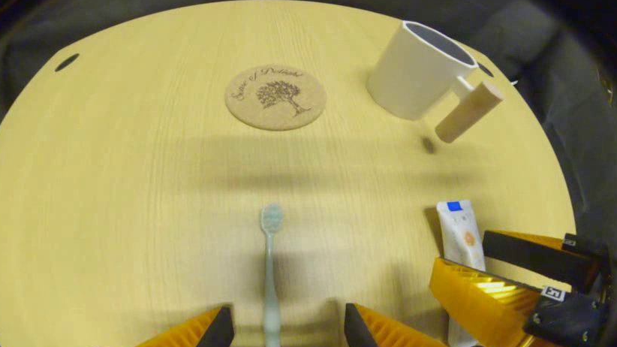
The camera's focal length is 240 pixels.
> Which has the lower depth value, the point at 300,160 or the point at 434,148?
The point at 300,160 is closer to the camera.
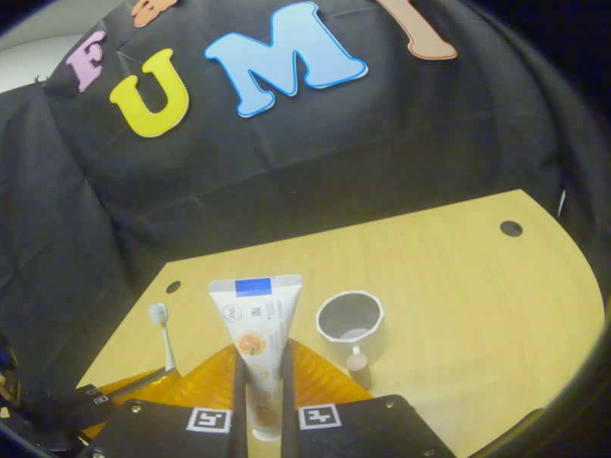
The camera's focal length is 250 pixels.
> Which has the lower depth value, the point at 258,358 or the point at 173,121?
The point at 258,358 is closer to the camera.
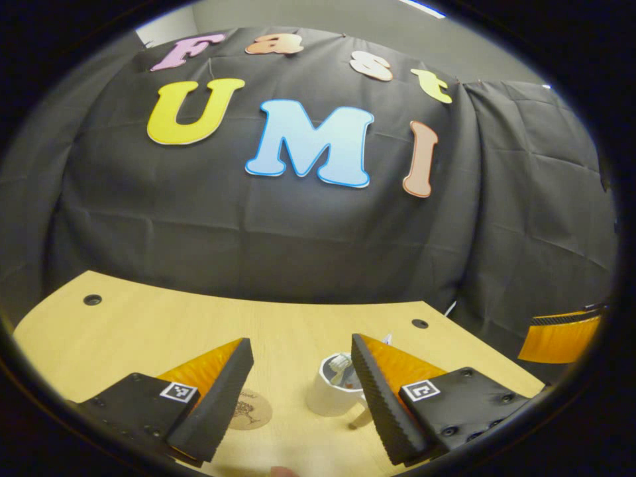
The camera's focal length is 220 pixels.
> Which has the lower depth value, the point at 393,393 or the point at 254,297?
The point at 393,393 is closer to the camera.
